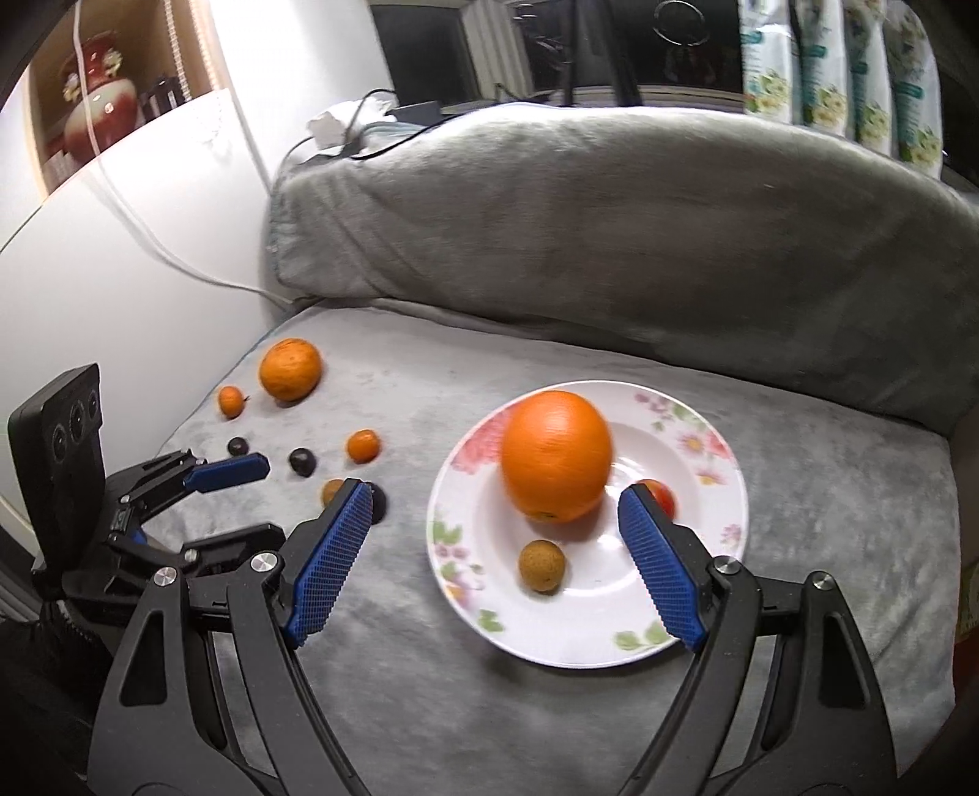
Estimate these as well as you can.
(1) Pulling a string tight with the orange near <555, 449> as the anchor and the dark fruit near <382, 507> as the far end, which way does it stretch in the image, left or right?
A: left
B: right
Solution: A
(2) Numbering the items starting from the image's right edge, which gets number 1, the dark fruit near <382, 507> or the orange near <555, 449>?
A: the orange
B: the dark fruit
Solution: A
